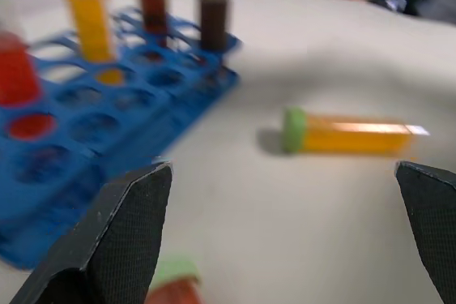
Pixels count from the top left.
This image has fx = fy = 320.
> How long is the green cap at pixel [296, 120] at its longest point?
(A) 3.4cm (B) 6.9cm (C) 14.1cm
(A) 3.4cm
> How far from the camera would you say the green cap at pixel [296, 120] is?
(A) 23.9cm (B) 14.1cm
(A) 23.9cm
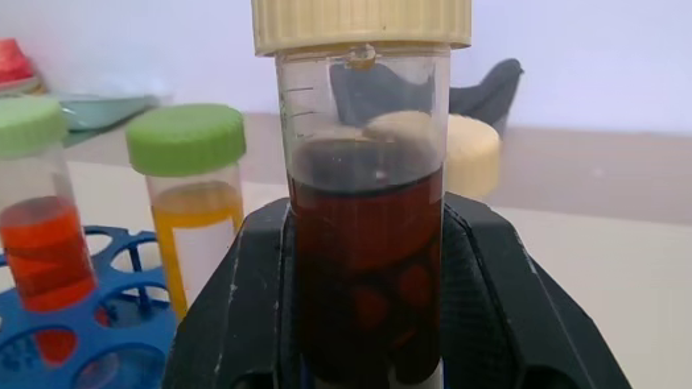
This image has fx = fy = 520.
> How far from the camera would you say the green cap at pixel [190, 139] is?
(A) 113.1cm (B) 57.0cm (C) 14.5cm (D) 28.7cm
(C) 14.5cm
